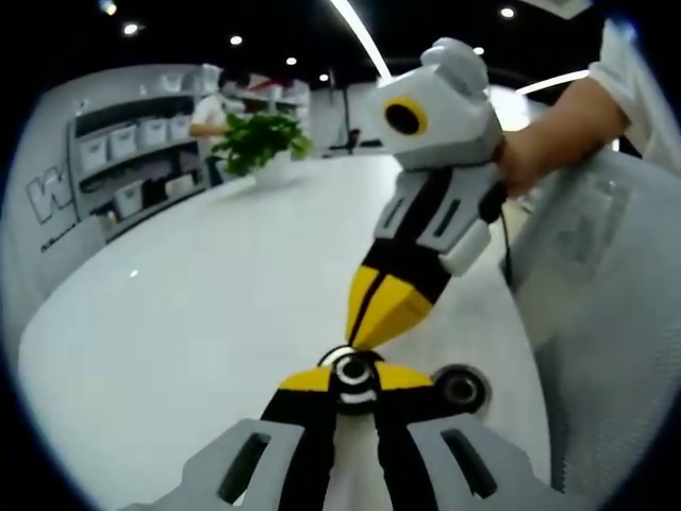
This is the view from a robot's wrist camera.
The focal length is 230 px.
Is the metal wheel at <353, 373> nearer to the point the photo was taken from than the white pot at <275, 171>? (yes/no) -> yes
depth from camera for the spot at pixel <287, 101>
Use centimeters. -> 306.1 cm
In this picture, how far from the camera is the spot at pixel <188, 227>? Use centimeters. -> 47.5 cm
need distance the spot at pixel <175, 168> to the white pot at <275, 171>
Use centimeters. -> 229.0 cm
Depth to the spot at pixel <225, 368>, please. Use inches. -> 5.6 in
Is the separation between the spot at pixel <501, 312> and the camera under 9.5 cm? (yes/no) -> no
